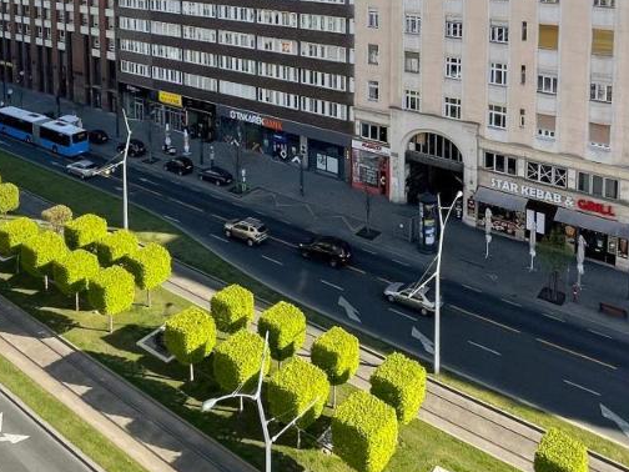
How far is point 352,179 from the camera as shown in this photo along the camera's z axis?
77695mm

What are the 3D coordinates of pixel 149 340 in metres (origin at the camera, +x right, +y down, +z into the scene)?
(-9.43, 5.88, 49.06)

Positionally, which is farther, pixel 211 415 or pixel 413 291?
pixel 413 291

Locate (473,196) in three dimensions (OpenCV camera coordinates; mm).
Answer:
(12632, -3200, 68540)

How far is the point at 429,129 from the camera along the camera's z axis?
70.1 m

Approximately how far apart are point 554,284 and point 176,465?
30.6m

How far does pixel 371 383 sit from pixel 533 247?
26.5m

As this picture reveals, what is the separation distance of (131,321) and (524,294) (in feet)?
84.3

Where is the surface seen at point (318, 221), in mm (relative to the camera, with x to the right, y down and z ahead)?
(337, -1250, 70713)

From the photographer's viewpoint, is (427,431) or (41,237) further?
(41,237)

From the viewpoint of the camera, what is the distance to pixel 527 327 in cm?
5301

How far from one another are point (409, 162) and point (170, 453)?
1588 inches

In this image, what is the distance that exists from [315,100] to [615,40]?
2925 centimetres

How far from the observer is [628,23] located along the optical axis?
5775cm

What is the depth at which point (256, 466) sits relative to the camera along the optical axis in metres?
38.2

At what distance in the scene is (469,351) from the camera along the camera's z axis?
163 feet

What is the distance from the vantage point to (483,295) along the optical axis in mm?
57372

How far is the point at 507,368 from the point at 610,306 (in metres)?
11.4

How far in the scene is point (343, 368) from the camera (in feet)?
136

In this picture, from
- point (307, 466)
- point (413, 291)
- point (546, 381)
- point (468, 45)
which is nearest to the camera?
point (307, 466)

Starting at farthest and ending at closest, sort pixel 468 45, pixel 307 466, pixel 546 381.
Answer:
1. pixel 468 45
2. pixel 546 381
3. pixel 307 466

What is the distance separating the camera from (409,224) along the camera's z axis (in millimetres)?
69417

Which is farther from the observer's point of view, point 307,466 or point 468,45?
point 468,45
